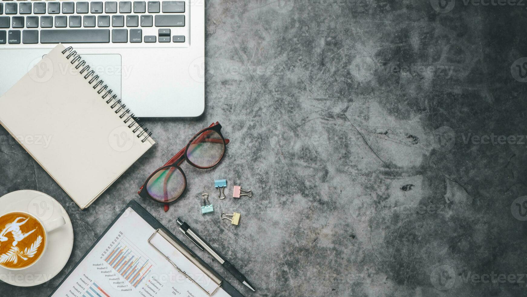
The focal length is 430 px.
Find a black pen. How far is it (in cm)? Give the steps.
Location: (212, 252)
Edge pixels: (176, 220), (254, 290)
Span in pixels = sqrt((254 - 176)**2 + (290 - 220)**2) = 105 px
Actual span ~ 14.3 cm
Depth = focal length * actual span / span in pixels = 430 * 14.3 / 105 = 58.6 cm
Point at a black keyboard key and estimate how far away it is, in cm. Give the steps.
Location: (75, 36)
Edge pixels: (40, 36), (109, 36)
Span in pixels = 109 - 40 = 69 px
Actual span ~ 9.1 cm
Depth = focal length * actual span / span in pixels = 430 * 9.1 / 69 = 56.7 cm
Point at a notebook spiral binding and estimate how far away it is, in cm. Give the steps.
Location: (107, 93)
Edge pixels: (66, 48), (147, 138)
Span in pixels = sqrt((147 - 66)**2 + (138 - 48)**2) = 121 px
Actual span ~ 16.0 cm
Depth = focal length * actual span / span in pixels = 430 * 16.0 / 121 = 56.9 cm
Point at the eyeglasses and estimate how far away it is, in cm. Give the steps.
Location: (194, 156)
Edge pixels: (149, 198), (220, 133)
Span in pixels = sqrt((220 - 149)**2 + (198 - 133)**2) = 96 px
Actual span ~ 13.2 cm
Depth = focal length * actual span / span in pixels = 430 * 13.2 / 96 = 59.1 cm
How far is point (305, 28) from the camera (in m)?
0.605
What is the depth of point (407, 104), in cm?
60.3
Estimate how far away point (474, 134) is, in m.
0.603
